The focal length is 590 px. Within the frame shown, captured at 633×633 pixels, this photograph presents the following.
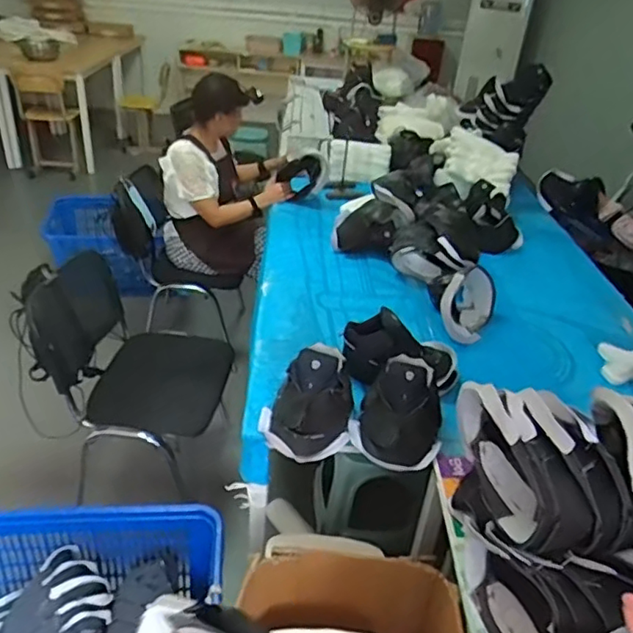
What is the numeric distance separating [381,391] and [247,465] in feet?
1.18

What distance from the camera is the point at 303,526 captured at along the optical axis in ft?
5.65

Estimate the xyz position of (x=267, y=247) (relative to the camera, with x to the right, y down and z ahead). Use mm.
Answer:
(-171, -241, 2068)

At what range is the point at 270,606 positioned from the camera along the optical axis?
1.31 meters

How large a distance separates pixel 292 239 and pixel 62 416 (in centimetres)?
97.2

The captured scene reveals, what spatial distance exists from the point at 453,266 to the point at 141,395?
1.08 m

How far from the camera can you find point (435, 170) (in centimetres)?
266.4

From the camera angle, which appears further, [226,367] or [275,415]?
[226,367]

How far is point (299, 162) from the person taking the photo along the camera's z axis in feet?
7.99

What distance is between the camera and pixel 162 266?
101.47 inches

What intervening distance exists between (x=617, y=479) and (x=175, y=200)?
192.1cm

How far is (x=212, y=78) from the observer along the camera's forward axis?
2.25 metres

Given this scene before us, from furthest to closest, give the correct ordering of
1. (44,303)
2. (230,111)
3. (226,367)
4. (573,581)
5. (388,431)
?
(230,111), (226,367), (44,303), (388,431), (573,581)

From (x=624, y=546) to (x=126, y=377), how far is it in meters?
1.50

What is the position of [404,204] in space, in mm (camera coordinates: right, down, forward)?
(304, -385, 2023)

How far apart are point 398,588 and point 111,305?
1.32 metres

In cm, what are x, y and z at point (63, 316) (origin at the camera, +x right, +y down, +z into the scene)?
(-78.2, 0.1, 182.2)

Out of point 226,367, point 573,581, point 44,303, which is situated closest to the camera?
point 573,581

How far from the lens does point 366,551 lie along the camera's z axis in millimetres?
1320

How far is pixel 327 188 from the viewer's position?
2519 mm

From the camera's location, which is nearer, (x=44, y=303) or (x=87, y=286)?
(x=44, y=303)

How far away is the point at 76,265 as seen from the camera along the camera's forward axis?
1.89m

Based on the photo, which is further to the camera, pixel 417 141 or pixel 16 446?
pixel 417 141
